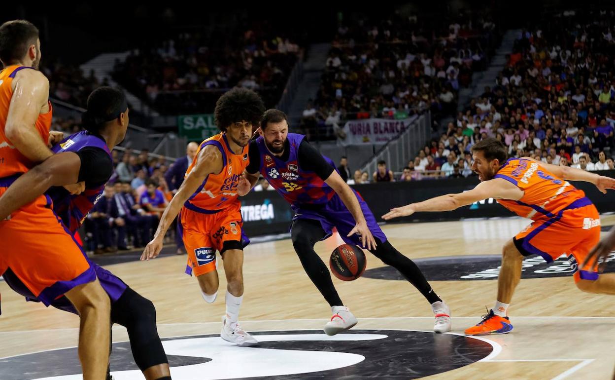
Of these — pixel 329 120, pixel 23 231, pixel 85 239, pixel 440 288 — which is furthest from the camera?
pixel 329 120

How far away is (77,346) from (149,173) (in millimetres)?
12350

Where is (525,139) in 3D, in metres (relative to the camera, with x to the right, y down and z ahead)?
(5.21, -1.20, 19.44)

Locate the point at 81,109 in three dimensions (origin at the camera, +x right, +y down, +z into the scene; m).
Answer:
(-6.37, -2.26, 22.88)

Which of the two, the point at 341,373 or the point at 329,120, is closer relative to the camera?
the point at 341,373

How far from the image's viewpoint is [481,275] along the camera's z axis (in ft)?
30.6

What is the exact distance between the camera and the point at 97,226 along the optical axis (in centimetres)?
1525

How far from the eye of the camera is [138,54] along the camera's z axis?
28.8m

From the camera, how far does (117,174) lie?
704 inches

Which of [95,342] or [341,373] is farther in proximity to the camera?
[341,373]

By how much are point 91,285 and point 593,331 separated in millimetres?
3630

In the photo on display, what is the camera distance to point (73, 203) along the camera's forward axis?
4.29 m

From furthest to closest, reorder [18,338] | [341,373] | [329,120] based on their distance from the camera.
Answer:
[329,120] → [18,338] → [341,373]

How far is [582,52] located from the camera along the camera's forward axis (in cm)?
2244

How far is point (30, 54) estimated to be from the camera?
403 cm

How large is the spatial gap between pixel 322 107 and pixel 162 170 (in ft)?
24.6

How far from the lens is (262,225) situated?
1742 cm

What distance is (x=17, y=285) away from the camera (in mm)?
3938

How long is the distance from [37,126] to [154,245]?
116 centimetres

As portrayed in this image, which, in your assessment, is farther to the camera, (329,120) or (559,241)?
(329,120)

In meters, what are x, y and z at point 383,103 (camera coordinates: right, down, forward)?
(2.23, -2.52, 23.80)

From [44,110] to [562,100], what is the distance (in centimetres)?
1883

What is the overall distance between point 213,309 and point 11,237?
450 centimetres
